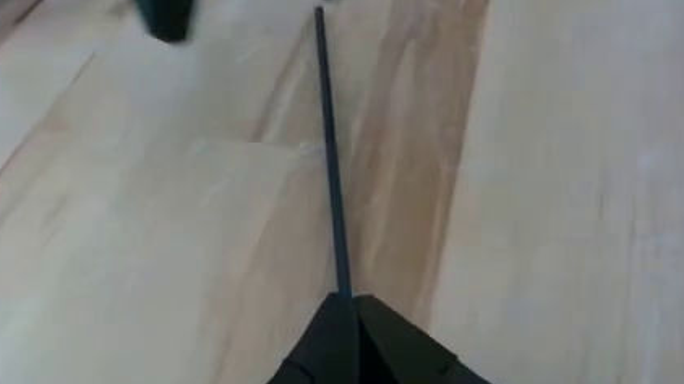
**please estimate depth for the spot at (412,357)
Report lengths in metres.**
Looks like 0.075 m.

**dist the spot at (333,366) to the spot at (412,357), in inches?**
About 0.5 in, straight-line.

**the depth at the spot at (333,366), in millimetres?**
It's 71 mm away.

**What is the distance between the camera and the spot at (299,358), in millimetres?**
The camera is 73 mm from the spot at (299,358).

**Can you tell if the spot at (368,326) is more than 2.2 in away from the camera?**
yes

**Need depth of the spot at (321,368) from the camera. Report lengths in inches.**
Roughly 2.8 in.

